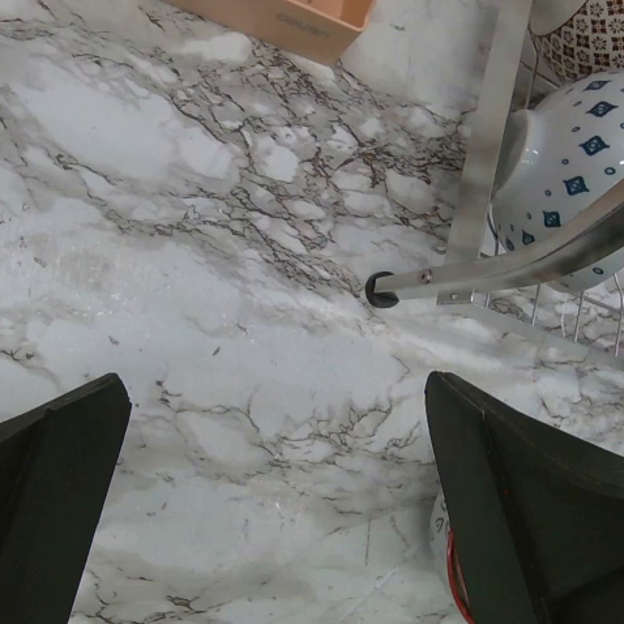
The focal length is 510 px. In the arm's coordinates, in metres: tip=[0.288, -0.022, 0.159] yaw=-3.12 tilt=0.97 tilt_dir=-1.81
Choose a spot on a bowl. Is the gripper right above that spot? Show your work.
Bowl: at (607, 33)
Spot straight below the gripper: (193, 364)
Error right in the image ≈ 0.198 m
Error up in the image ≈ 0.174 m
Image right, in the arm's axes = (cos(yaw), sin(yaw)) = (cos(-3.12), sin(-3.12)) = (-1.000, -0.022)
Image up, in the arm's axes = (-sin(yaw), cos(yaw)) = (0.022, -1.000)
Move = error right × image right + error up × image up = 0.198 × (-1.000, -0.022) + 0.174 × (0.022, -1.000) = (-0.194, -0.178) m
Goal = tip + move = (0.288, -0.022) + (-0.194, -0.178) = (0.094, -0.200) m
Length of the move = √((-0.194)² + (-0.178)²) = 0.263 m
Lined up (within 0.02 m)? 0.263 ≥ 0.02, so no
